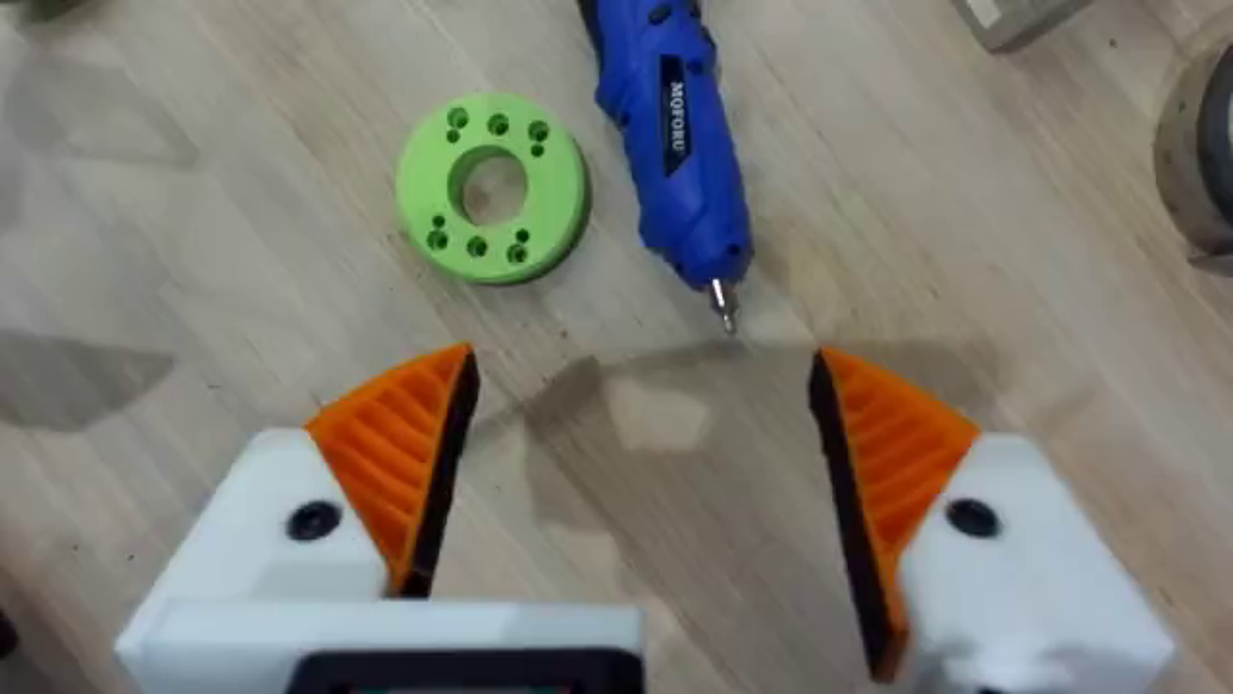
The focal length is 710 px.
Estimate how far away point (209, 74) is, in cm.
35.1
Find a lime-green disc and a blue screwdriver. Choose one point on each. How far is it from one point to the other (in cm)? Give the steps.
Lime-green disc: pixel (490, 126), depth ~ 32.7 cm
Blue screwdriver: pixel (657, 95), depth ~ 29.8 cm
Difference in the image plane ~ 7.7 cm
Depth difference = 32.7 - 29.8 = 2.9 cm
Total distance = sqrt(difference in the image plane**2 + depth difference**2) = sqrt(7.7**2 + 2.9**2) = 8.2 cm
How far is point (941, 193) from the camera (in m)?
0.333
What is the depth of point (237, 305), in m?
0.352
